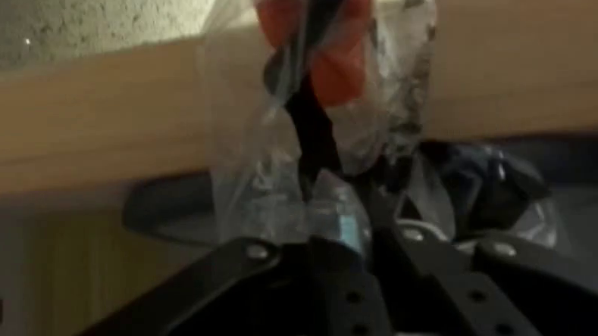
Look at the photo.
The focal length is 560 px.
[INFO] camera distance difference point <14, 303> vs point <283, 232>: 230 millimeters
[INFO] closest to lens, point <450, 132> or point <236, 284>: Point <236, 284>
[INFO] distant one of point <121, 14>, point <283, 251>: Point <121, 14>
